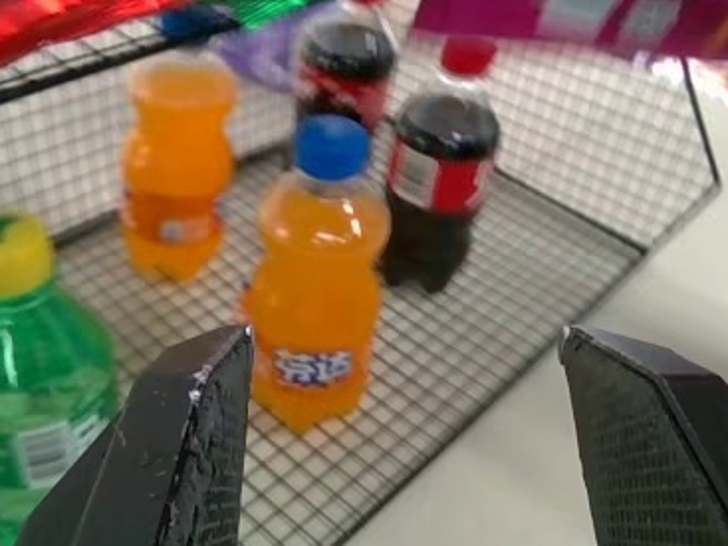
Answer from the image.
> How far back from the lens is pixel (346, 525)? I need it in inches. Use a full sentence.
Relative to the camera, pixel (346, 525) sits at a depth of 13.9 in.
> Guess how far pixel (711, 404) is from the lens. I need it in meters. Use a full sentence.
From the lens, pixel (711, 404) is about 0.076 m away.
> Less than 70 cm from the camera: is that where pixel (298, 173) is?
yes
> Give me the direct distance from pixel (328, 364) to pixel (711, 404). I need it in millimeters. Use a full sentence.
A straight line from pixel (328, 364) to pixel (711, 404) would be 291 mm long.
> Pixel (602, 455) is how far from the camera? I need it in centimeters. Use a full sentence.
Pixel (602, 455) sits 9.1 cm from the camera.
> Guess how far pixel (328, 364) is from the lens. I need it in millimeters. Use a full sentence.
The camera sees pixel (328, 364) at a depth of 361 mm.
